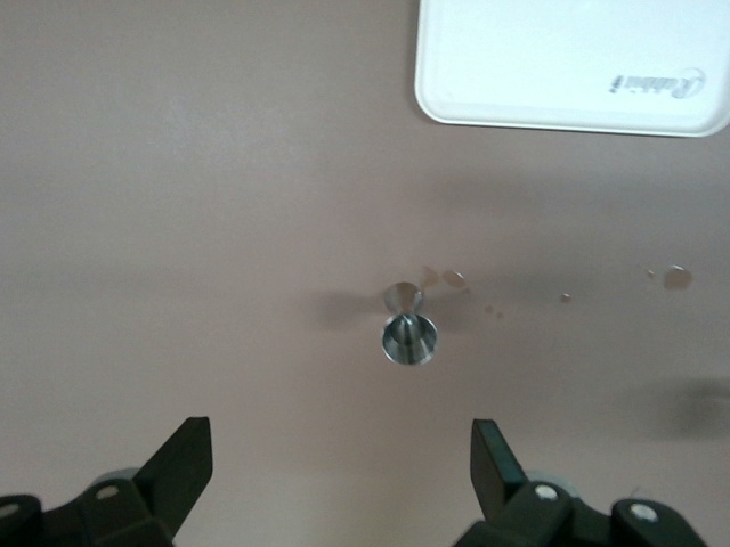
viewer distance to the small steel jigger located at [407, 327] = 0.368 metres
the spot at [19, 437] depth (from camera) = 0.526 metres
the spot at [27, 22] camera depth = 0.412 metres
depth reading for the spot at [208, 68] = 0.421 metres
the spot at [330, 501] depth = 0.548 metres
